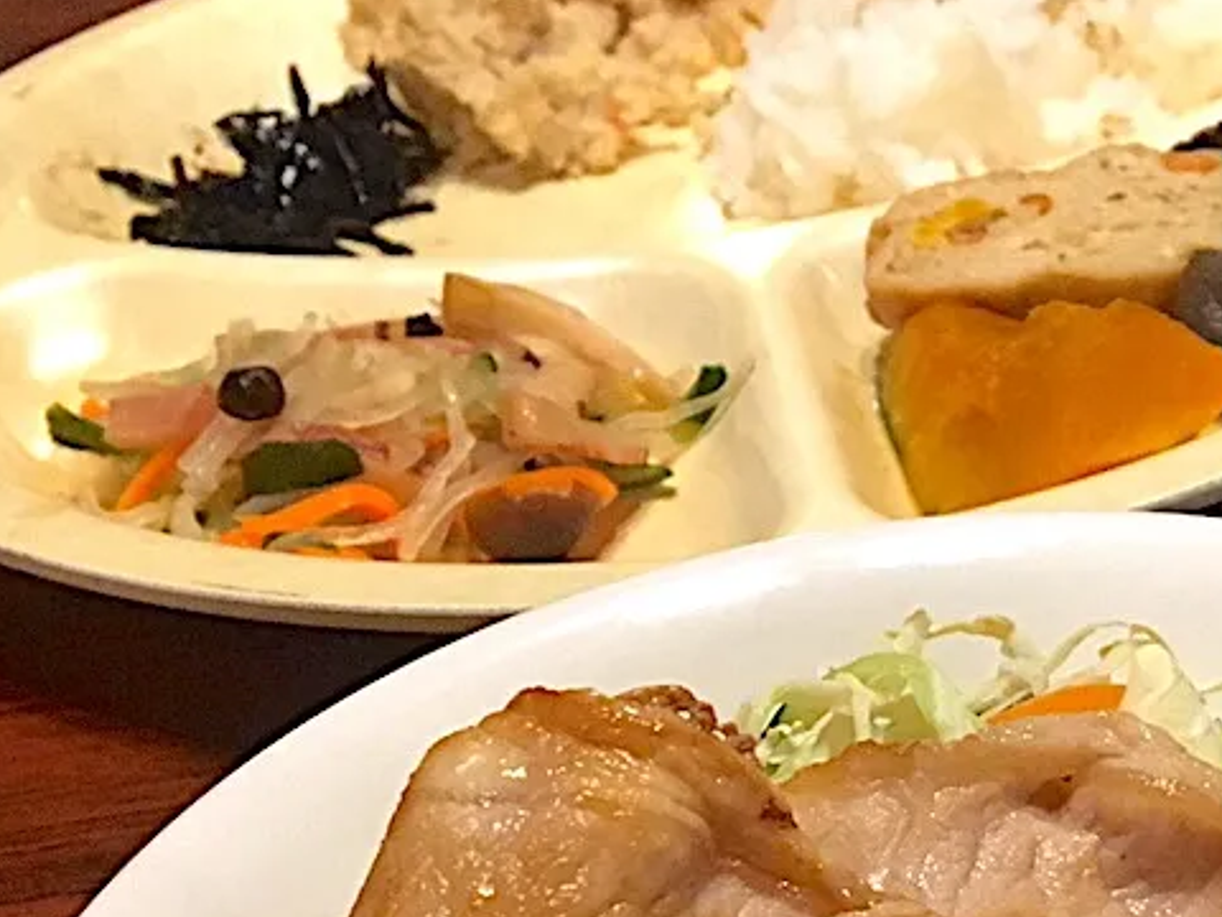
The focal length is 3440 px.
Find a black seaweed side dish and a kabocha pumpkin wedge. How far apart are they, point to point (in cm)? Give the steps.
Black seaweed side dish: pixel (296, 179), depth ≈ 55.2 cm
Kabocha pumpkin wedge: pixel (1042, 396), depth ≈ 44.9 cm
Difference across the image ≈ 12.8 cm
Depth difference = 55.2 − 44.9 = 10.3 cm
Straight-line distance = √(difference across the image² + depth difference²) = √(12.8² + 10.3²) = 16.4 cm
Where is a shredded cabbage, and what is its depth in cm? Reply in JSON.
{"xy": [1144, 694], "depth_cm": 36.4}
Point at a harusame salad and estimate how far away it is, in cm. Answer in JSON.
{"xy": [400, 434], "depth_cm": 48.7}
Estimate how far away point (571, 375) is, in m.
0.50
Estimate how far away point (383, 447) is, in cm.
48.6
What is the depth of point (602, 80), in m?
0.55
